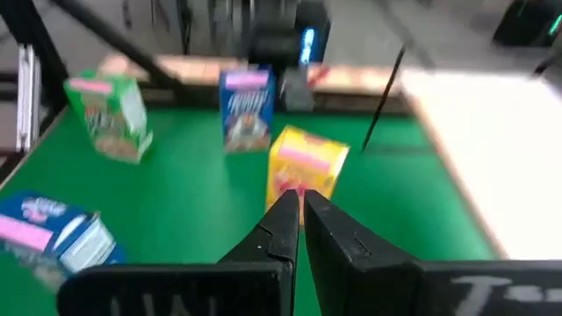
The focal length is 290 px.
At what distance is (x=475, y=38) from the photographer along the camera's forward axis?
114.91 inches

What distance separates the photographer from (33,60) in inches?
17.14

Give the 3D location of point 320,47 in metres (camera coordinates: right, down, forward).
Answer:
(0.277, -0.722, 1.906)

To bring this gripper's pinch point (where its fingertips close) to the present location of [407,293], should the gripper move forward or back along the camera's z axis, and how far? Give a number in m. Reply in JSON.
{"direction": "back", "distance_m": 0.072}

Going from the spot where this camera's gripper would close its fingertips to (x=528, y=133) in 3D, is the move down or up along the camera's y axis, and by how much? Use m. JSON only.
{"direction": "up", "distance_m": 0.042}

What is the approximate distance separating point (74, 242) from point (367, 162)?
1.269 ft

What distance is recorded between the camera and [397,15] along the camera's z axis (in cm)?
323.7

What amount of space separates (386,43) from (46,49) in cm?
284.1

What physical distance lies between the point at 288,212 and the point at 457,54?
3.174 metres

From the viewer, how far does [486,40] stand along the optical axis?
9.446 ft

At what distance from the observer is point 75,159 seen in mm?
420

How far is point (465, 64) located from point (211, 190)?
2.851 meters

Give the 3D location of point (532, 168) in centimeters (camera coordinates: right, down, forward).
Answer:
(23.7, 1.2, 26.4)

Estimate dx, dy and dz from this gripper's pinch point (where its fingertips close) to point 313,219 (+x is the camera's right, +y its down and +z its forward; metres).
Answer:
(0.000, 0.001, -0.022)

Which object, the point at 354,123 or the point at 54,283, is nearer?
the point at 54,283

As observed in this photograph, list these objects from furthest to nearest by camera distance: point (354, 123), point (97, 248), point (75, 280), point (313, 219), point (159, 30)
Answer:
point (159, 30) > point (354, 123) > point (97, 248) > point (313, 219) > point (75, 280)

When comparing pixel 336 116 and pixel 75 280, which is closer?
pixel 75 280

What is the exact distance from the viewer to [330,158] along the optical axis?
0.283 meters

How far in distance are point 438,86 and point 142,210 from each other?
0.407 m

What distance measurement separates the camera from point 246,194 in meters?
0.398

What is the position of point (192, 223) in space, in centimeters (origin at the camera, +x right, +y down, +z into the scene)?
(-11.0, 8.6, 36.1)

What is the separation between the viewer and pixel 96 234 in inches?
9.22

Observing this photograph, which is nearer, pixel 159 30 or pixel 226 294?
pixel 226 294

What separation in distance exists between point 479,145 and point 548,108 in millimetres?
138

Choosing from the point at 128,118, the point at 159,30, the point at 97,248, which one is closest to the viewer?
the point at 97,248

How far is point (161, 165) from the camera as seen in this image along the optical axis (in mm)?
423

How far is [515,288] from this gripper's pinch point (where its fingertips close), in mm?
77
